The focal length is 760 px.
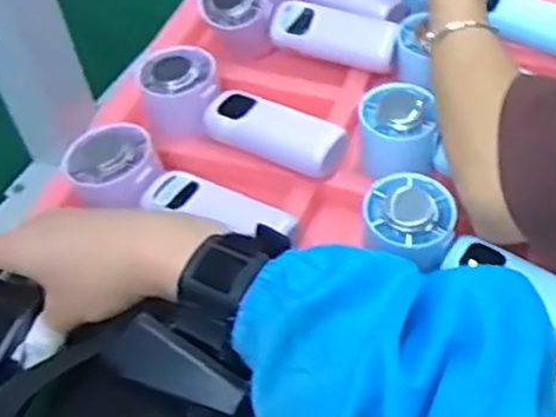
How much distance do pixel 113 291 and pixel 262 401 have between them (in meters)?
0.116

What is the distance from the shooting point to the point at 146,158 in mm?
485

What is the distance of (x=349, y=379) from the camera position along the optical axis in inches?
12.77

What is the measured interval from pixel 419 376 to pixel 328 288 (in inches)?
2.42

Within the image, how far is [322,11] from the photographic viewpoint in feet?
1.862

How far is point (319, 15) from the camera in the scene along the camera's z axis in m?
0.568

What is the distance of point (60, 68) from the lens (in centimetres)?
53.7

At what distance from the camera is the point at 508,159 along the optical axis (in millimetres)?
402

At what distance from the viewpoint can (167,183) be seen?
475mm

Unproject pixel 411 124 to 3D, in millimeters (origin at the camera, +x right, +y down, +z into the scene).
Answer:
(90, -56, 488)

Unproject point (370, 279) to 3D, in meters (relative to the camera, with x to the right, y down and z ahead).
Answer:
(0.046, 0.033, 0.357)

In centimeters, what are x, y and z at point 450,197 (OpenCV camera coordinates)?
(10.5, -0.7, 44.1)

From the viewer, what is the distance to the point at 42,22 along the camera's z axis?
50.4 centimetres

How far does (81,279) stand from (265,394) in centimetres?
13.3

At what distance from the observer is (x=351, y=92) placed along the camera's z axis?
554mm
